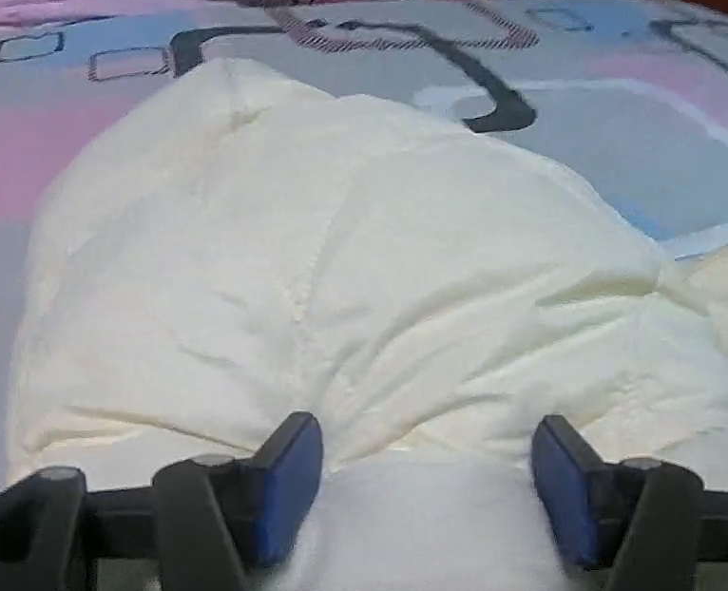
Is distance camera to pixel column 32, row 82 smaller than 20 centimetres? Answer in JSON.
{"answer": false}
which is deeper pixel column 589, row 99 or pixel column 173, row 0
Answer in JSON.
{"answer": "pixel column 173, row 0"}
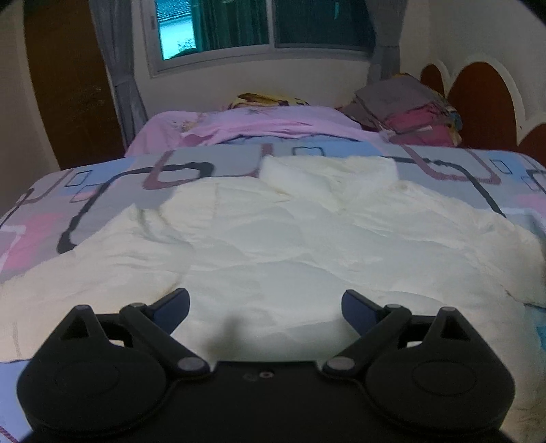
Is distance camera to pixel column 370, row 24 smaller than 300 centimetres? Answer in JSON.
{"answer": true}
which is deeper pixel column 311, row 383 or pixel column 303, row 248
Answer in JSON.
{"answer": "pixel column 303, row 248"}
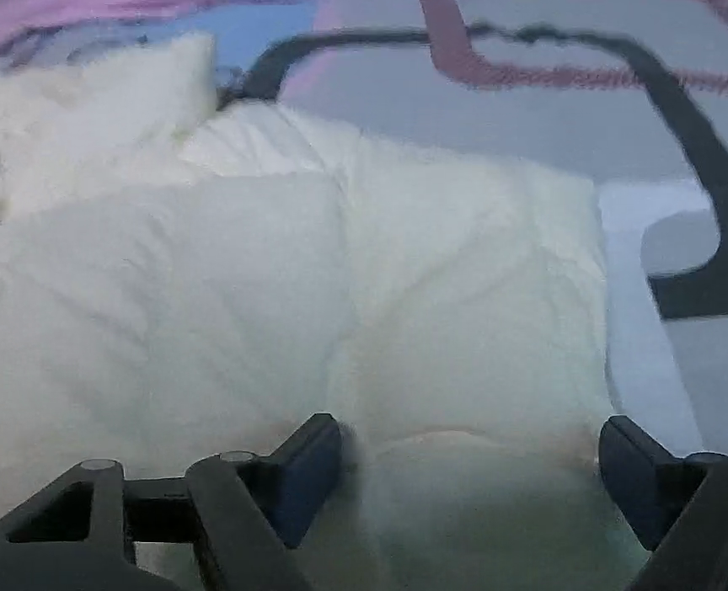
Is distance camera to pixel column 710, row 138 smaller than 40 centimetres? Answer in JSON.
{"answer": true}
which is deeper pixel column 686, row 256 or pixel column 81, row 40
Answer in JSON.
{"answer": "pixel column 81, row 40"}
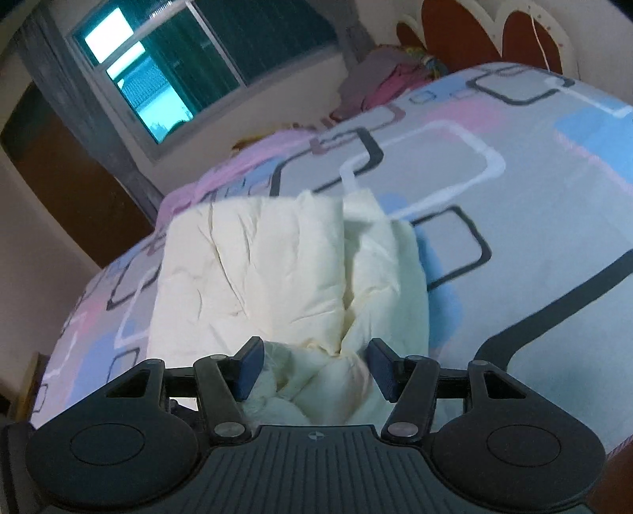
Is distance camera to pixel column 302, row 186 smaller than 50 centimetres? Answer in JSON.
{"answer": false}
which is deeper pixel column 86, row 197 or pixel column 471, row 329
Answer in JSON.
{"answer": "pixel column 86, row 197"}
